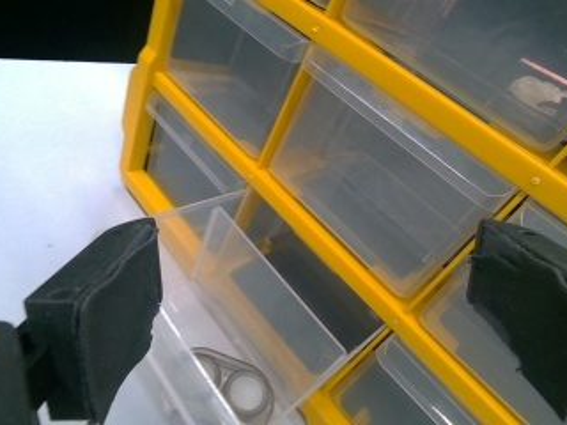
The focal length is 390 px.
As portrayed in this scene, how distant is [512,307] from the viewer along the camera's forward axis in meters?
0.082

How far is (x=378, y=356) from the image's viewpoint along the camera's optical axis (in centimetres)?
20.4

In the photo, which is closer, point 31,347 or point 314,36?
point 31,347

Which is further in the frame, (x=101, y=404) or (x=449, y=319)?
(x=449, y=319)

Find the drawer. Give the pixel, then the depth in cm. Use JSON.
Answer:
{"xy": [261, 300], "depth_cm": 23.0}

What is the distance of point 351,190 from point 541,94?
93 mm

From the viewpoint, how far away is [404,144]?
17.2 centimetres

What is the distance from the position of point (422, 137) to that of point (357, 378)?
0.150 metres

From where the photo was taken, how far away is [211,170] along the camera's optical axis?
0.266 metres

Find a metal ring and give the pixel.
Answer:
[234, 388]

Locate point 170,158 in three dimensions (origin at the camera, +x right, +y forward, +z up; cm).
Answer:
(-9.1, 31.2, 4.4)

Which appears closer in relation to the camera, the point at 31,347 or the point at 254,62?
the point at 31,347

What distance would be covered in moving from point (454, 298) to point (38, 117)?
404mm

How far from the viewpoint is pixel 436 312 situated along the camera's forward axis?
190mm

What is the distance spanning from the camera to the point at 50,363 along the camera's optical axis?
0.204ft

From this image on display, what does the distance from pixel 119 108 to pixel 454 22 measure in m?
0.390

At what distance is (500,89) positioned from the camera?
0.153 meters

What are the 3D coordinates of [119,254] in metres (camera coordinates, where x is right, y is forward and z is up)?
(-0.033, 0.077, -0.008)

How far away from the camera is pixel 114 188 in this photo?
350 millimetres
